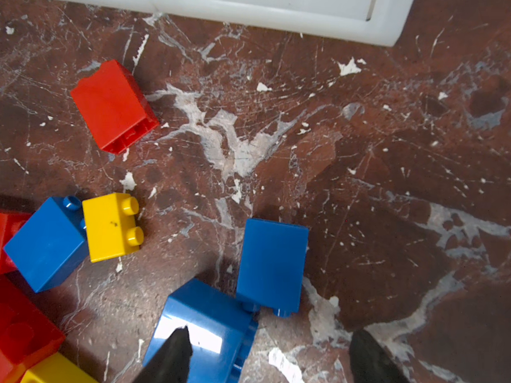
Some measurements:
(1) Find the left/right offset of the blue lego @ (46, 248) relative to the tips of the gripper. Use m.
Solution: 0.118m left
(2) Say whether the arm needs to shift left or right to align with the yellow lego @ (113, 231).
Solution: left
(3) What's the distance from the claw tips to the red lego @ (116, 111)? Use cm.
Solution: 13.3cm
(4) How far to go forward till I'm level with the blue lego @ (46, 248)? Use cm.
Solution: 6.2cm
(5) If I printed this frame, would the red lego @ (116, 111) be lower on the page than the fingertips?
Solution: no
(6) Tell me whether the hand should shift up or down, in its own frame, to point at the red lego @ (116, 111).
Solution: up
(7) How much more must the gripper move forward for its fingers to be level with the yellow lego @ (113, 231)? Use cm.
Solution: 6.3cm
